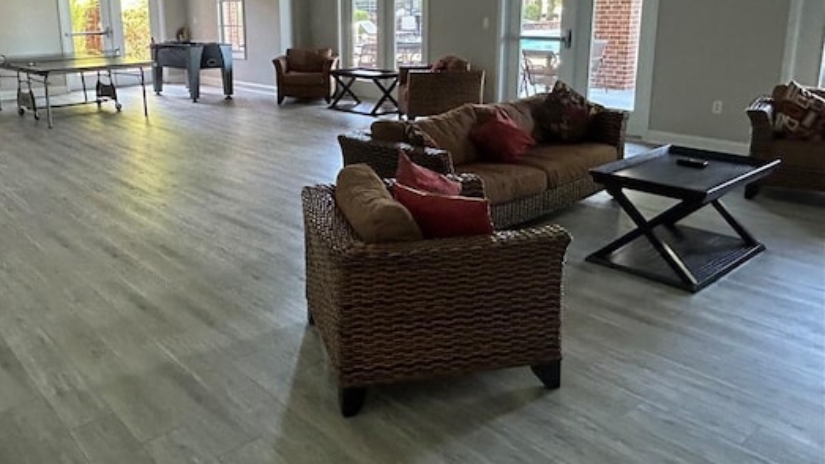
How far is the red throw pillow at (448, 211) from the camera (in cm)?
225.6
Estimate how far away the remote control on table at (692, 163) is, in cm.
367.2
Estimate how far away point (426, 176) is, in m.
2.574
